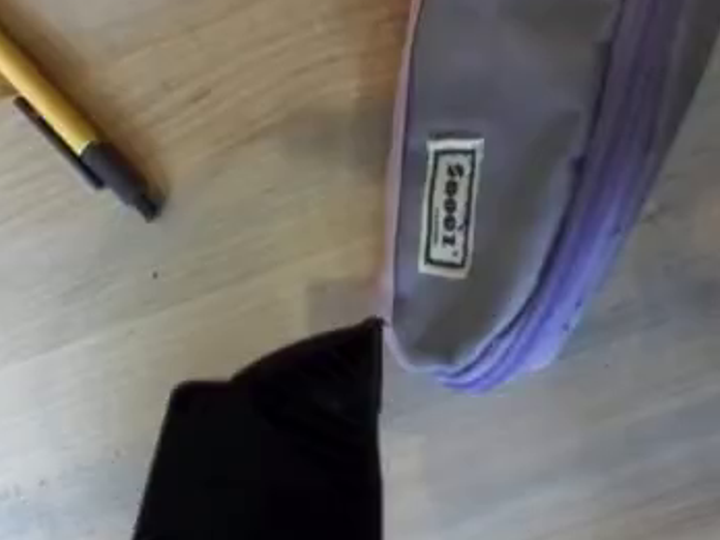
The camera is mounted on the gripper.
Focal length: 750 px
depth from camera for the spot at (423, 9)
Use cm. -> About 23.9 cm
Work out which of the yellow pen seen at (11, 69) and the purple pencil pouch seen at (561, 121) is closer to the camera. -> The purple pencil pouch
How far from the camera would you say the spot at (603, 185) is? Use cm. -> About 18.5 cm
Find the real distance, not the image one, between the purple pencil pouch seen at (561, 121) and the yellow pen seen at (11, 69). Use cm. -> About 19.8 cm
